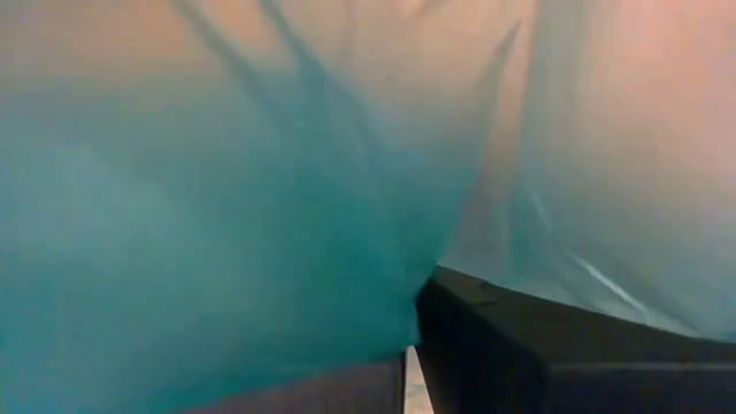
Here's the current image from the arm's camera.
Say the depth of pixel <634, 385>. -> around 3.3 cm
